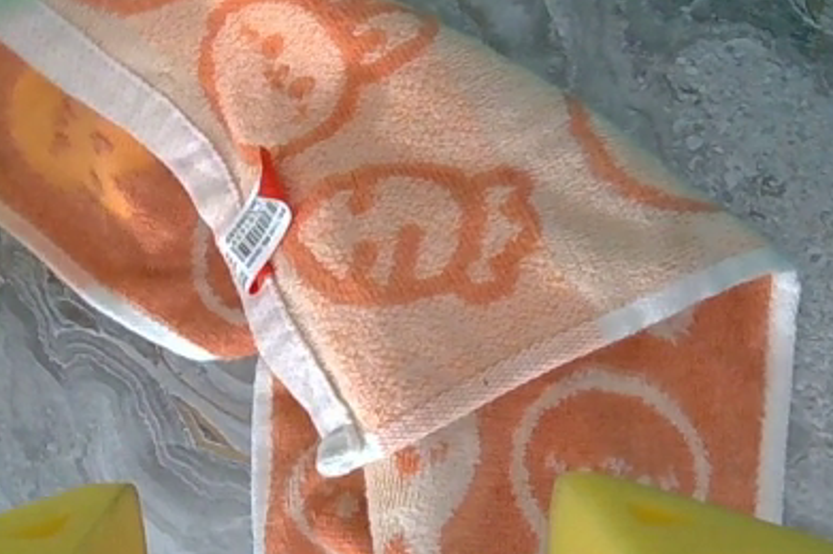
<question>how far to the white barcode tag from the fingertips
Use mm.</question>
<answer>122 millimetres</answer>
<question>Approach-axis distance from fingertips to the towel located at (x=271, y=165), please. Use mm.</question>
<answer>124 millimetres</answer>
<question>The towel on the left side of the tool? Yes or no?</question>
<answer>yes</answer>
